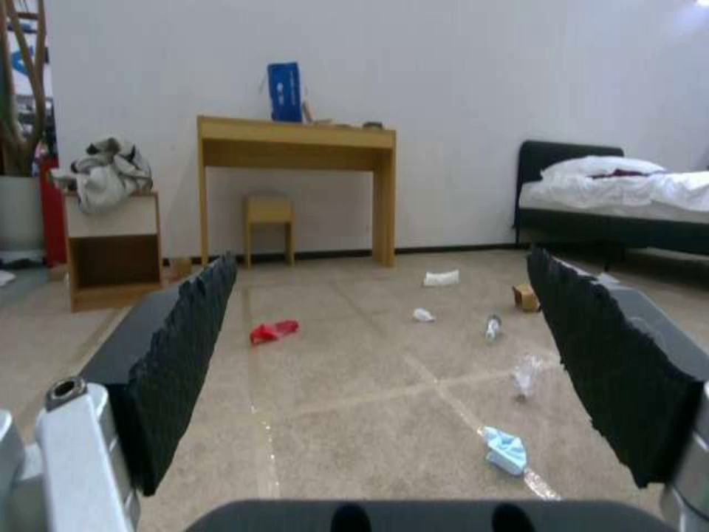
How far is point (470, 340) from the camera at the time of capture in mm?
1488

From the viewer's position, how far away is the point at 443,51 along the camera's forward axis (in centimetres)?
318.3

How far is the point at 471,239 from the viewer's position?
11.378 feet

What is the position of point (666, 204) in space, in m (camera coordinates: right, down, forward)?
(2.055, -0.311, 2.375)

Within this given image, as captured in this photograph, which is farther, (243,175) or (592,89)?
(592,89)

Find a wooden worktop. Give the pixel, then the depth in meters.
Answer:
(296, 140), 2.437 meters

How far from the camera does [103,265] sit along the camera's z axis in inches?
74.03

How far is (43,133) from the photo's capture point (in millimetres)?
2646

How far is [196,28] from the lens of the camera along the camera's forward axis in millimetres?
2573

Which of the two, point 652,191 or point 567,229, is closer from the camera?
point 652,191

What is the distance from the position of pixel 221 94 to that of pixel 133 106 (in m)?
0.596

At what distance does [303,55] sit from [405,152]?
1034 millimetres

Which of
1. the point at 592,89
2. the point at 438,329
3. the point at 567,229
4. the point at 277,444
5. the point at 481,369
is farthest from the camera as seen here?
the point at 592,89

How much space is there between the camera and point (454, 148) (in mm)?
3317

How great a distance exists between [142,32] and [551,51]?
3.596m

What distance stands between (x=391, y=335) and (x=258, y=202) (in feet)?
4.934

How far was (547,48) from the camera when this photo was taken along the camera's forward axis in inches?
138.89

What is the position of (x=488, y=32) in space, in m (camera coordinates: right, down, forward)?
(1.216, -1.624, 3.304)
